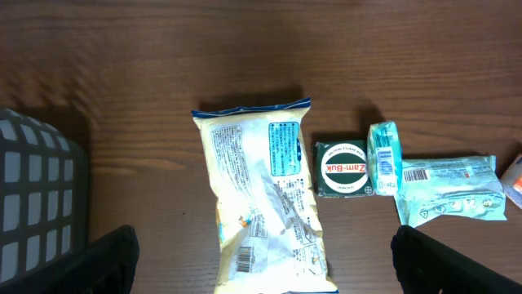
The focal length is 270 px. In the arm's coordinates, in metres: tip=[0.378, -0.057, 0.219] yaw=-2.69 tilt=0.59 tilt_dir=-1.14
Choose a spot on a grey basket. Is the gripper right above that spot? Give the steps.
Grey basket: pixel (44, 172)
Spot straight below the gripper: (259, 203)
Error right in the picture ~ -0.193 m
Error up in the picture ~ 0.029 m
Picture right, in the arm's axes = (cos(yaw), sin(yaw)) = (cos(-2.69), sin(-2.69)) = (-0.900, -0.436)
Picture up, in the arm's axes = (-sin(yaw), cos(yaw)) = (0.436, -0.900)
Move = error right * picture right + error up * picture up = -0.193 * (-0.900, -0.436) + 0.029 * (0.436, -0.900) = (0.186, 0.058) m
New position = tip + move = (0.378, -0.057) + (0.186, 0.058) = (0.564, 0.001) m
Length of the move = sqrt(0.186**2 + 0.058**2) = 0.195 m
Lined up (within 0.02 m)? 0.195 >= 0.02, so no
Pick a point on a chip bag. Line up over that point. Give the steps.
Chip bag: pixel (272, 262)
Spot straight below the gripper: (259, 203)
Error right in the picture ~ 0.015 m
Error up in the picture ~ -0.059 m
Picture right, in the arm's axes = (cos(yaw), sin(yaw)) = (cos(-2.69), sin(-2.69)) = (-0.900, -0.436)
Picture up, in the arm's axes = (-sin(yaw), cos(yaw)) = (0.436, -0.900)
Move = error right * picture right + error up * picture up = 0.015 * (-0.900, -0.436) + (-0.059) * (0.436, -0.900) = (-0.039, 0.047) m
New position = tip + move = (0.378, -0.057) + (-0.039, 0.047) = (0.339, -0.010) m
Length of the move = sqrt((-0.039)**2 + 0.047**2) = 0.061 m
Lined up before moving (within 0.02 m)? 0.061 >= 0.02, so no
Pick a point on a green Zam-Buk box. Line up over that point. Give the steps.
Green Zam-Buk box: pixel (341, 174)
Spot straight below the gripper: (259, 203)
Error right in the picture ~ 0.092 m
Error up in the picture ~ 0.031 m
Picture right, in the arm's axes = (cos(yaw), sin(yaw)) = (cos(-2.69), sin(-2.69)) = (-0.900, -0.436)
Picture up, in the arm's axes = (-sin(yaw), cos(yaw)) = (0.436, -0.900)
Move = error right * picture right + error up * picture up = 0.092 * (-0.900, -0.436) + 0.031 * (0.436, -0.900) = (-0.069, -0.068) m
New position = tip + move = (0.378, -0.057) + (-0.069, -0.068) = (0.309, -0.125) m
Length of the move = sqrt((-0.069)**2 + (-0.068)**2) = 0.097 m
Lined up before moving (within 0.02 m)? 0.097 >= 0.02, so no
